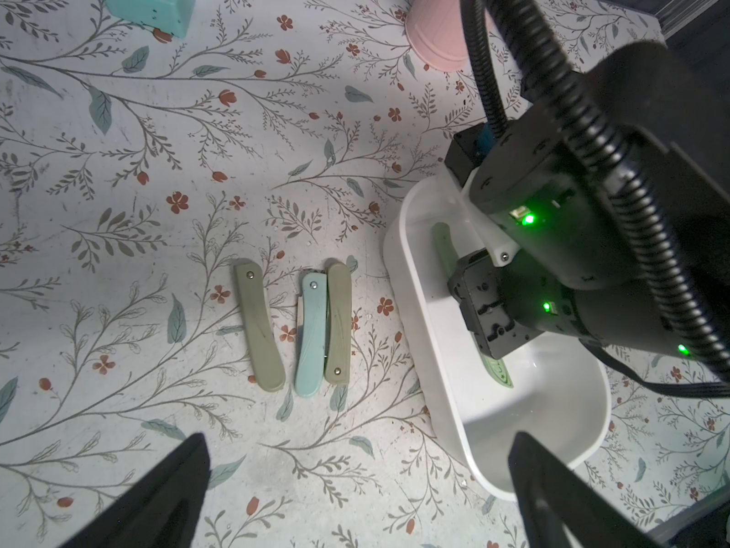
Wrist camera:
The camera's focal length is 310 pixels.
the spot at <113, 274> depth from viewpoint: 22.6 centimetres.
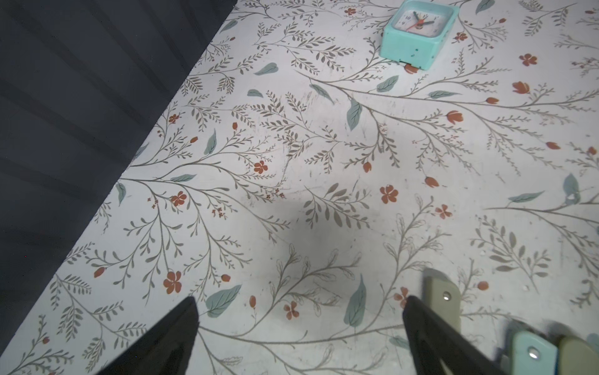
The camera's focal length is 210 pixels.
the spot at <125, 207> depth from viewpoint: 22.4 centimetres.
